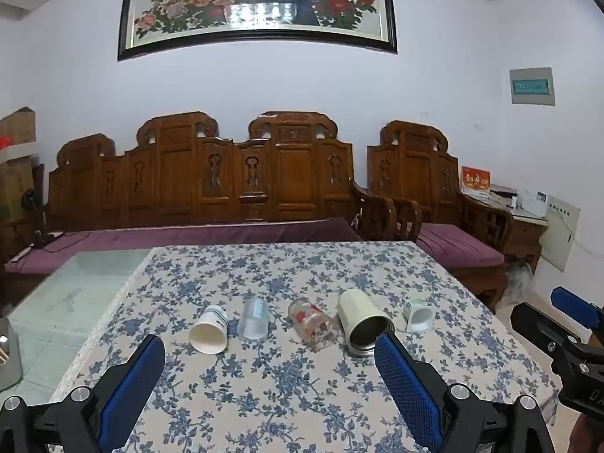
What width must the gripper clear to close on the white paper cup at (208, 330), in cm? around 7.1 centimetres
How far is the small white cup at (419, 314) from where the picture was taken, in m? around 0.520 metres
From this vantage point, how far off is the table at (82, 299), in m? around 0.645 metres
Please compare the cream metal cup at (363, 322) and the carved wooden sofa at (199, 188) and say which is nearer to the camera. the cream metal cup
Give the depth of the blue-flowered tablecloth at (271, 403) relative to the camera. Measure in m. around 0.386 metres
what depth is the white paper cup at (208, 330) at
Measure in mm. around 477 millimetres
